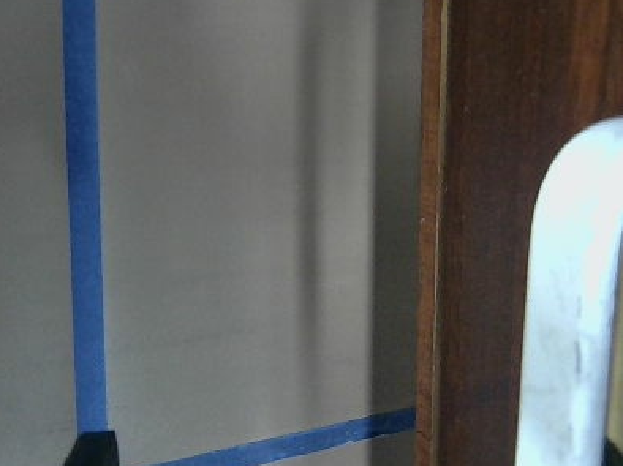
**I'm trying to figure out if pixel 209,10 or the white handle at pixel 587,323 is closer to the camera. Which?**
the white handle at pixel 587,323

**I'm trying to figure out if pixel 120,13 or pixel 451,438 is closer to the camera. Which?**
pixel 120,13

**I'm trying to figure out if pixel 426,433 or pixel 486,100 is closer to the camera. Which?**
pixel 486,100

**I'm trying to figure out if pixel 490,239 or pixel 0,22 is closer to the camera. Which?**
pixel 0,22

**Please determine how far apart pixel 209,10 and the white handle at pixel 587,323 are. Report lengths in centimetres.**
~16.2 centimeters

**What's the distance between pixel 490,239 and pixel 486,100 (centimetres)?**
~4.8 centimeters

